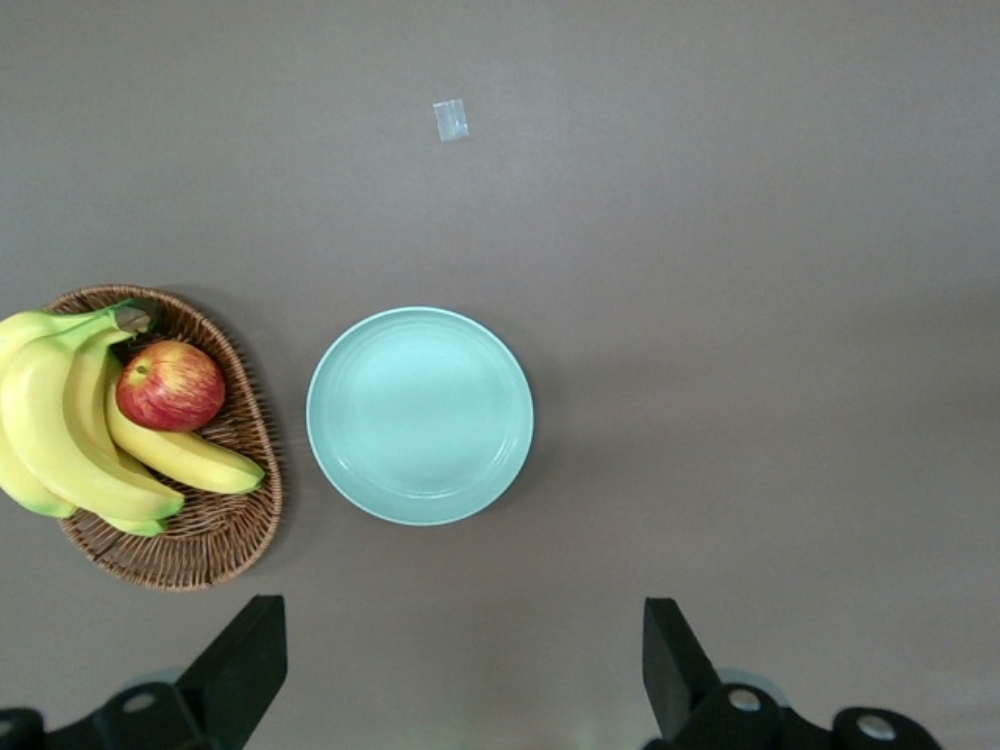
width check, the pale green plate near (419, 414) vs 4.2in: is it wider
yes
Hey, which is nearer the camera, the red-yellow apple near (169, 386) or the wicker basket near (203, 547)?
I'd say the red-yellow apple.
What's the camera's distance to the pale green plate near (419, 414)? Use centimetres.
55.1cm.
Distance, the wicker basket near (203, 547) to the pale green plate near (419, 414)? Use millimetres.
About 242mm, straight-line.
